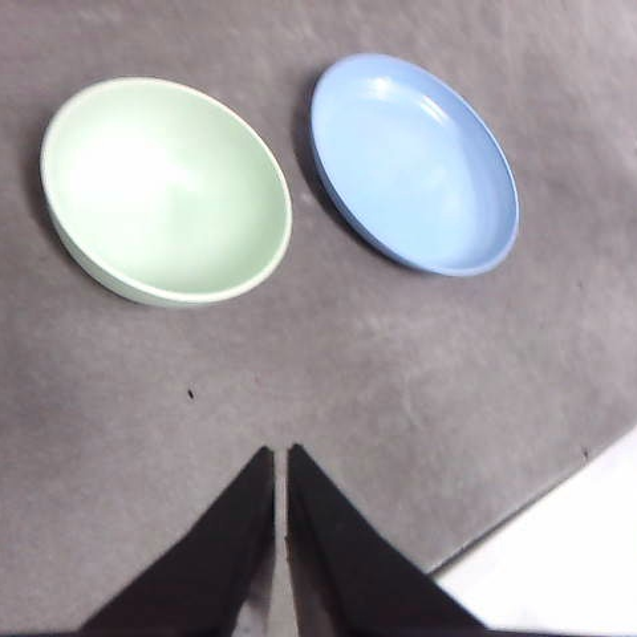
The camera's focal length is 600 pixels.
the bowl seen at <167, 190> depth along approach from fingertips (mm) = 282
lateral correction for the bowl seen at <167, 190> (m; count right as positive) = -0.073
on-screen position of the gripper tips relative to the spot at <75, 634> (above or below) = above
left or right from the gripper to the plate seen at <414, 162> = right
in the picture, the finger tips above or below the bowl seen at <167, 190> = below
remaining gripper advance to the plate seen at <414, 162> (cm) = 41.6
